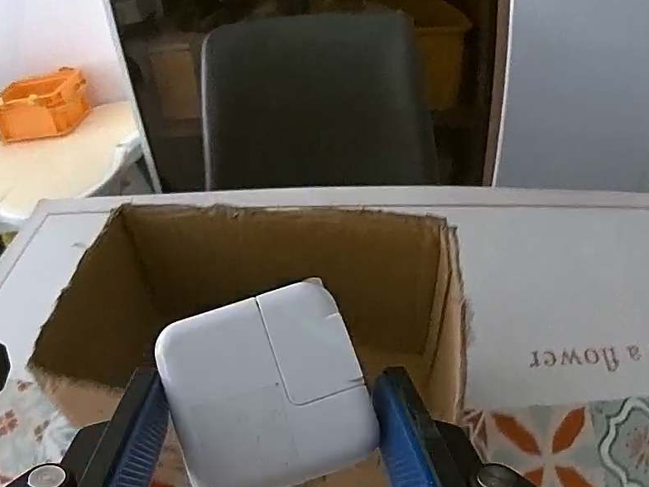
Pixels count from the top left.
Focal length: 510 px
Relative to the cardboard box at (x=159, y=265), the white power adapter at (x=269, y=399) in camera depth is closer.
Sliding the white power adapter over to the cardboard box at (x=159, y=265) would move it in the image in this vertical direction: up.
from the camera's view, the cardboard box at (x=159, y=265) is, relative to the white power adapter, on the left.
